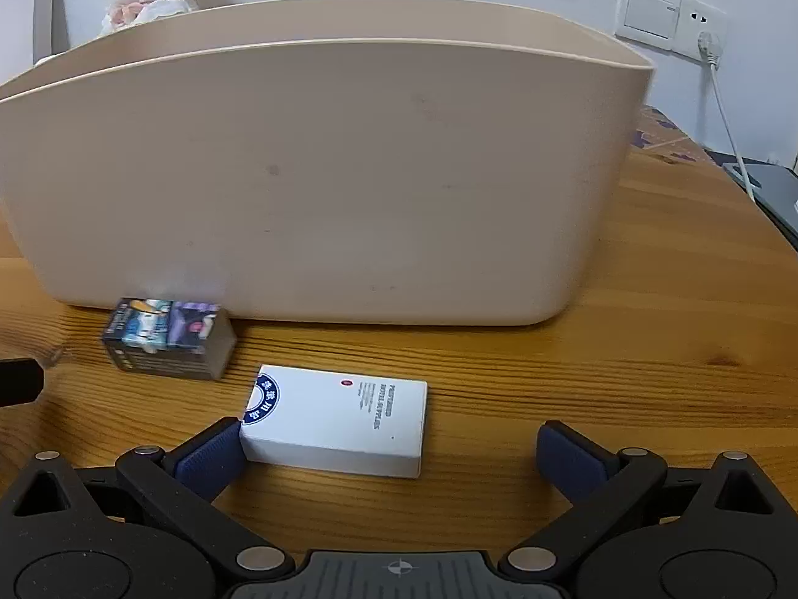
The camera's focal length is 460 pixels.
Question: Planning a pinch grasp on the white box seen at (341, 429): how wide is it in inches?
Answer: 1.3

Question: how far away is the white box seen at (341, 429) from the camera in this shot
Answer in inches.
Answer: 5.5

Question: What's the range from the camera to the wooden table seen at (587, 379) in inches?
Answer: 7.0

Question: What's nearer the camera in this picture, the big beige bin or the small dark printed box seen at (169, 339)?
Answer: big beige bin

